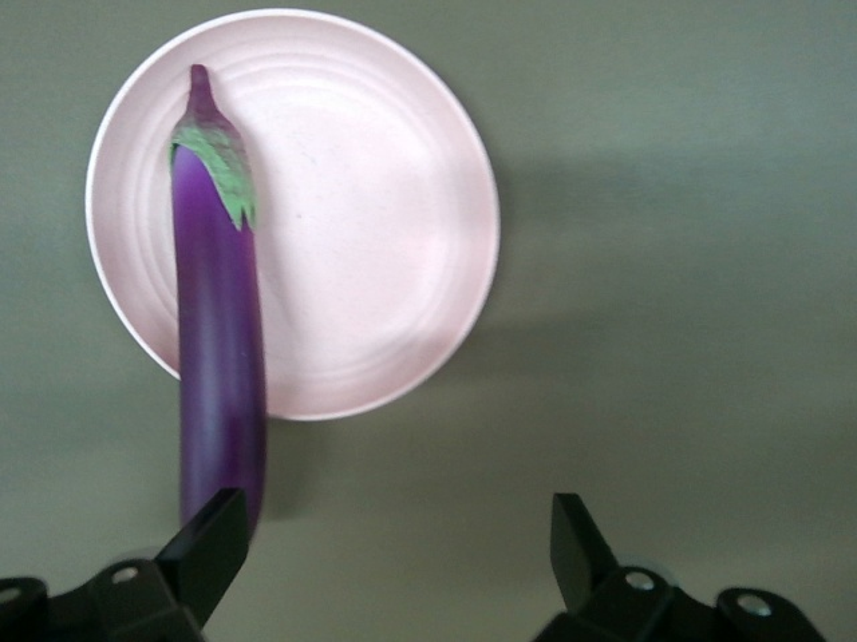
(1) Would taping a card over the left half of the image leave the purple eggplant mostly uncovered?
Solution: no
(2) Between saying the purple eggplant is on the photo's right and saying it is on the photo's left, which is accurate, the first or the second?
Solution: the second
